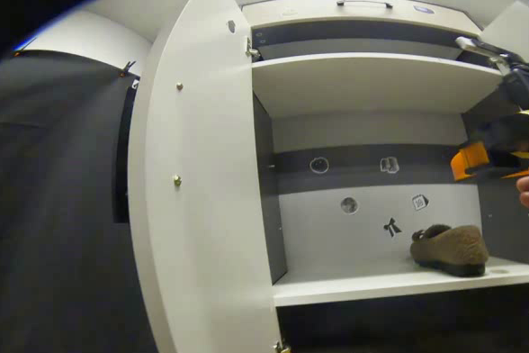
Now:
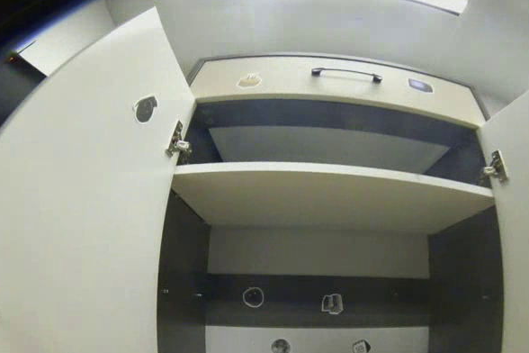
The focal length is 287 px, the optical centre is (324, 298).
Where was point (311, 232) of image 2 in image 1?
[360, 115]
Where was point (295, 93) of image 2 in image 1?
[328, 16]
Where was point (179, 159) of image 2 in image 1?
[253, 59]
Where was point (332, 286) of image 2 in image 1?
[385, 154]
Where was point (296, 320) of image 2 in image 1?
[359, 180]
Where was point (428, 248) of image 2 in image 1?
[463, 123]
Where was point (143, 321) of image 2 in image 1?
[250, 156]
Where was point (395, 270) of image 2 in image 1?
[437, 141]
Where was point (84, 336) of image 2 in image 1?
[222, 140]
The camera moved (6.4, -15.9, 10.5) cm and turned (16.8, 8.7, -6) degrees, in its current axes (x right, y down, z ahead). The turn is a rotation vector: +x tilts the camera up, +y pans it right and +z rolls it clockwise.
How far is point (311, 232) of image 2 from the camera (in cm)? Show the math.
Same point in image 1: (360, 115)
Lens distortion: too large to triangulate
Depth by eye ≈ 60.1 cm
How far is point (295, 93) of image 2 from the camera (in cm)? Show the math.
Same point in image 1: (328, 16)
Lens distortion: too large to triangulate
Depth by eye ≈ 32.7 cm
